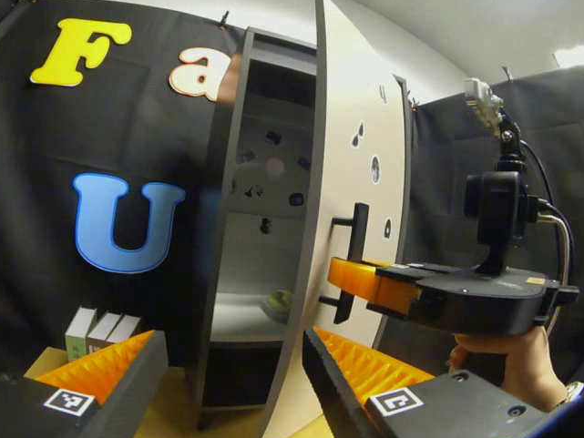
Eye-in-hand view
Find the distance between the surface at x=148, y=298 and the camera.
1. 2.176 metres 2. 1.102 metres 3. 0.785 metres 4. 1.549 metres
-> 3.
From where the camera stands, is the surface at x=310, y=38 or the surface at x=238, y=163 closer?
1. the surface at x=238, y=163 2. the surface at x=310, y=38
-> 1.
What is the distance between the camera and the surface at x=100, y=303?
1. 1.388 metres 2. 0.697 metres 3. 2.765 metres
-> 2.
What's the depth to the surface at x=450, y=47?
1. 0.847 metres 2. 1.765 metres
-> 2.
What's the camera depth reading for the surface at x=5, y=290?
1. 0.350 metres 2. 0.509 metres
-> 2.
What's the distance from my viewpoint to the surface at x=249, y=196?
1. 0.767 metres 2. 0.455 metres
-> 1.
